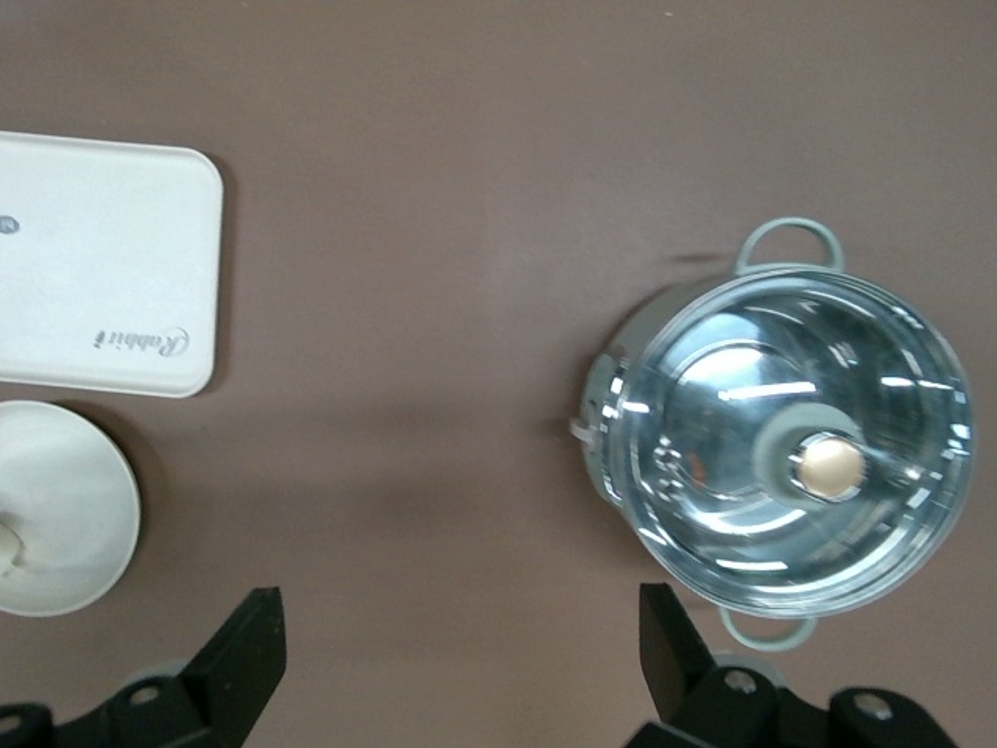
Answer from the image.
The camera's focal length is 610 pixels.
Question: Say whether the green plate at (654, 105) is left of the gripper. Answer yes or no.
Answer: not in the image

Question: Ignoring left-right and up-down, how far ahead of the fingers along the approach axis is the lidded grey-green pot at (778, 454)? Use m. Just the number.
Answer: 0.204

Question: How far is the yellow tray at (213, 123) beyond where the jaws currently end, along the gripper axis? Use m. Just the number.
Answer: yellow tray not visible

